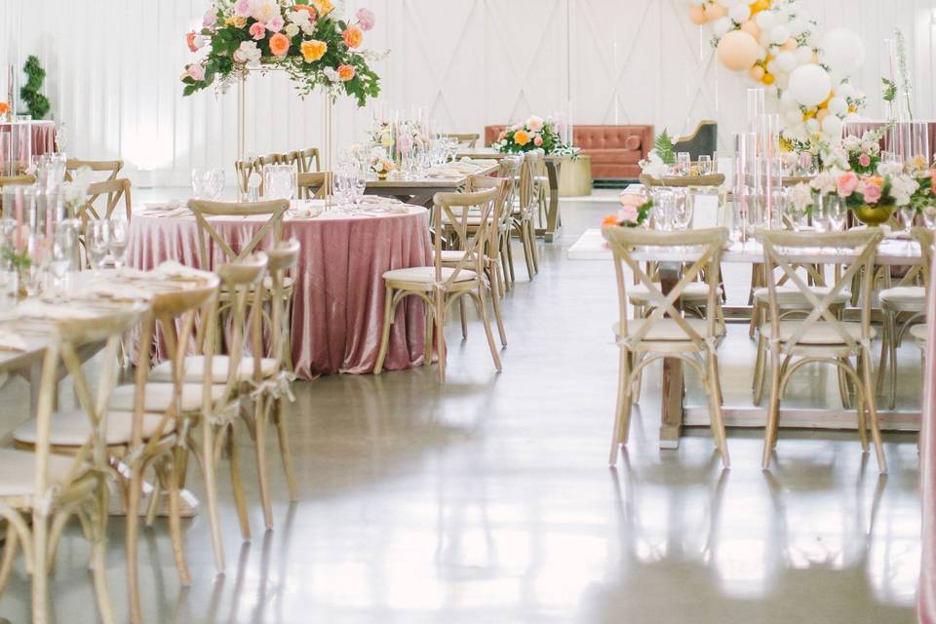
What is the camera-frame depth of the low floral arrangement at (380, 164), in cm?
882.0
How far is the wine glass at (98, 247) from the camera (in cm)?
409.8
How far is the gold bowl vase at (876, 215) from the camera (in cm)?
505.9
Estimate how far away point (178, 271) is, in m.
3.82
